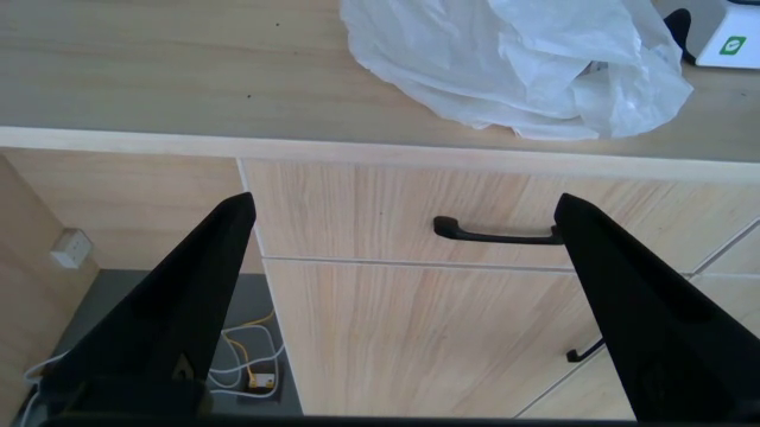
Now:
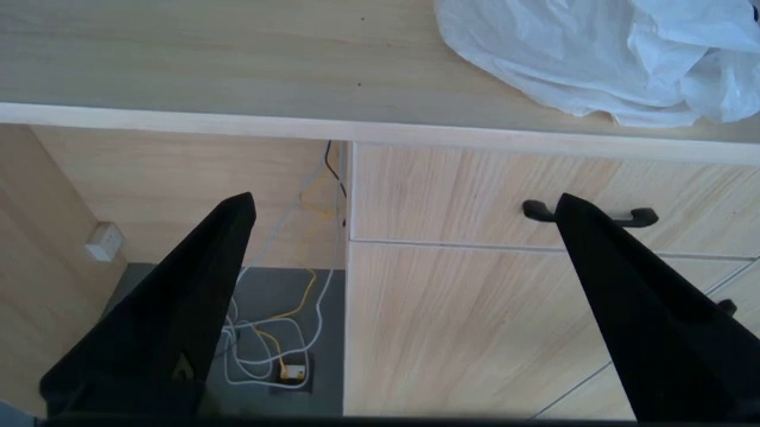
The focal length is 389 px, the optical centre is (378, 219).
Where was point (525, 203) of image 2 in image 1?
[435, 220]
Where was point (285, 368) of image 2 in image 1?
[254, 377]
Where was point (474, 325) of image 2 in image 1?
[415, 340]
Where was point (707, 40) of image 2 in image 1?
[577, 51]
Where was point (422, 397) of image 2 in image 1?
[381, 410]
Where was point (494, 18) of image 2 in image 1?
[384, 25]
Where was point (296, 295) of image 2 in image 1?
[268, 302]
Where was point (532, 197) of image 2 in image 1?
[442, 213]
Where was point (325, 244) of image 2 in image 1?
hidden
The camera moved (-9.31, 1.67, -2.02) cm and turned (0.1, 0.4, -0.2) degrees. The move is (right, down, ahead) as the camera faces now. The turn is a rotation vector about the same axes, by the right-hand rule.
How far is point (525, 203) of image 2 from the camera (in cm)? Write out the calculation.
In image 1: (435, 220)
Lens distortion: small
With the camera's turn undone = (435, 220) rotated by (-0.1, -0.4, 0.2) degrees = (432, 221)
Shift in x = 432 - 525 = -93 px
Pixels from centre = 432 - 378 = 54 px
Depth = (focal length * move right - pixels from centre * move ahead) / shift = (389 * (-9.31) - 54 * (-2.02)) / (-93) = (-3621.59 - (-109.08)) / (-93) = -3512.51 / (-93) = 37.8 cm
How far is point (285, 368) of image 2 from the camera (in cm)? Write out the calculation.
In image 1: (254, 377)
Lens distortion: small
With the camera's turn undone = (254, 377) rotated by (-0.1, -0.4, 0.2) degrees = (250, 378)
Shift in x = 250 - 285 = -35 px
Pixels from centre = 250 - 378 = -128 px
Depth = (focal length * move right - pixels from centre * move ahead) / shift = (389 * (-9.31) - (-128) * (-2.02)) / (-35) = (-3621.59 - 258.56) / (-35) = -3880.15 / (-35) = 110.9 cm
